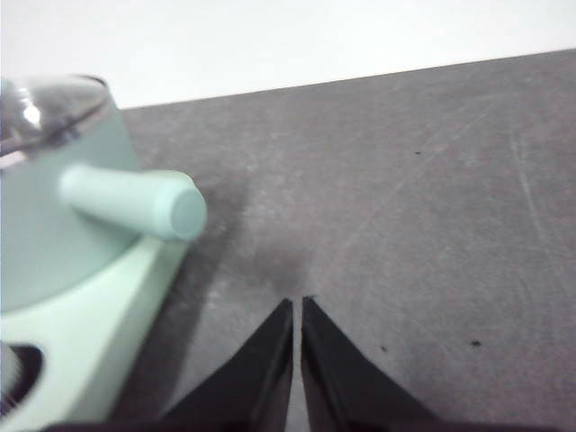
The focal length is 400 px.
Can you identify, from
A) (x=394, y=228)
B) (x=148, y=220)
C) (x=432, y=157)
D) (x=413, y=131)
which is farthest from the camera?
(x=413, y=131)

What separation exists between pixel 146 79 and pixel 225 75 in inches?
5.59

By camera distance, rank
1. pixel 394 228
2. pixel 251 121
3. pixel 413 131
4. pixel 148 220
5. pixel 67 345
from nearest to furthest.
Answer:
pixel 148 220
pixel 67 345
pixel 394 228
pixel 413 131
pixel 251 121

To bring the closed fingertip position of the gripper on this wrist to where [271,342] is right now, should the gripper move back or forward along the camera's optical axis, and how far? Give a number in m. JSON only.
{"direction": "back", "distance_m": 0.030}

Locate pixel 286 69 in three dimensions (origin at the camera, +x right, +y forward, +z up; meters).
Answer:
(-0.014, 0.685, 0.244)

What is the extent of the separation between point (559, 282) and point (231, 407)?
0.266 m

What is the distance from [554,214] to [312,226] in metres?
0.192

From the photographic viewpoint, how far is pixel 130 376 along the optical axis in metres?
0.258

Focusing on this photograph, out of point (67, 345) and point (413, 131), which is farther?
point (413, 131)

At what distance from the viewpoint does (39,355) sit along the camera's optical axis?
20.9cm

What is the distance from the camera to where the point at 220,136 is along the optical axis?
56.4cm

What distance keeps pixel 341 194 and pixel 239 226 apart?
10.2cm

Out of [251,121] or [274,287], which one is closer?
[274,287]

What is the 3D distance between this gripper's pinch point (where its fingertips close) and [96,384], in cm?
13.6

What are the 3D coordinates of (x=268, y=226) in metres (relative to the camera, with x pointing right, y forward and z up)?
(-0.024, 0.369, -0.011)

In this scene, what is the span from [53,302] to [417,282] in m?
0.233

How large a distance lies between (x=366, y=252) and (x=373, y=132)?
0.223 m

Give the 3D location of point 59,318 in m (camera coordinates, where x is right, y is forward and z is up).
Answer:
(-0.133, 0.231, -0.059)

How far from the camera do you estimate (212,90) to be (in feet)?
2.347

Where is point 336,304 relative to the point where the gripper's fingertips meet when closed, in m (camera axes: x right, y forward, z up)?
(0.027, 0.157, -0.033)

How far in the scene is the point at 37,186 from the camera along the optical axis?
0.718 ft

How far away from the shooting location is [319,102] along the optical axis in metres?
0.612

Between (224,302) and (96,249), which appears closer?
(96,249)

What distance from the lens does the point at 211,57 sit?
0.685 meters

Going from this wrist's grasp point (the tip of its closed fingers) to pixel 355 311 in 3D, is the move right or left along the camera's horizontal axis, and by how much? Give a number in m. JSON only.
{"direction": "right", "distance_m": 0.040}

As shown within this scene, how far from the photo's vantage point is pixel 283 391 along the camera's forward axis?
0.099m

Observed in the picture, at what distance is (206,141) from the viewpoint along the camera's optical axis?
557 millimetres
